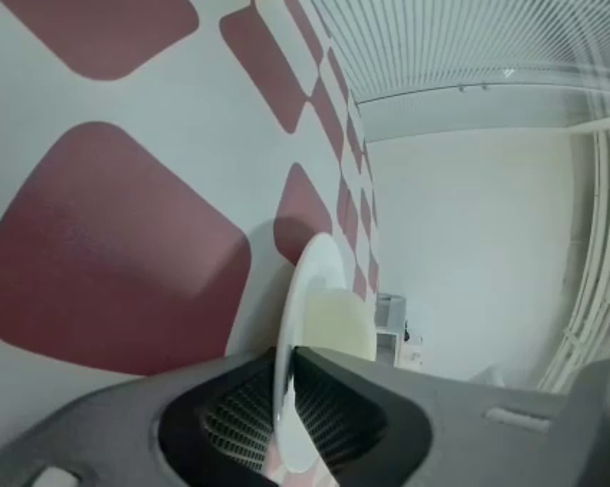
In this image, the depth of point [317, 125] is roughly 7.1 inches.
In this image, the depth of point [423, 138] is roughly 71.2 inches.
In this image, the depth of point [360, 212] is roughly 11.9 inches.
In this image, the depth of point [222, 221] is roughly 3.4 inches.
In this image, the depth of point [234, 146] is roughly 3.5 inches.
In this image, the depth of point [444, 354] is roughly 92.8 inches.
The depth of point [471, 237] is 75.1 inches.
